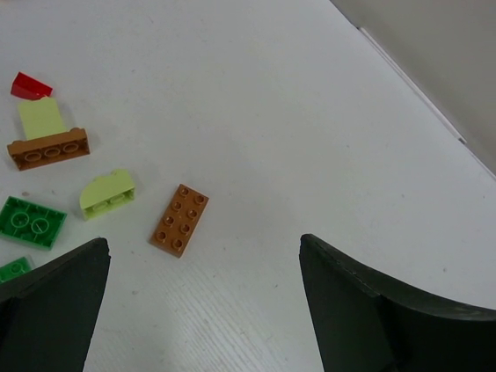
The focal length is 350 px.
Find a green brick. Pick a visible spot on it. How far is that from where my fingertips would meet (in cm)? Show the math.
Where the fingertips would meet: at (204, 244), depth ≈ 14.9 cm
Green brick: at (27, 222), depth ≈ 27.3 cm
Ahead = object depth − fingertip depth = 27.3 − 14.9 = 12.4 cm
Right of the fingertips ≈ -14.4 cm
Down from the fingertips ≈ -0.1 cm
Distance = √(ahead² + right² + down²) = √(12.4² + (-14.4)² + (-0.1)²) = 19.0 cm
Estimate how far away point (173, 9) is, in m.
0.429
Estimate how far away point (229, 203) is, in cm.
34.8
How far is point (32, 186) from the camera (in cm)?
30.7
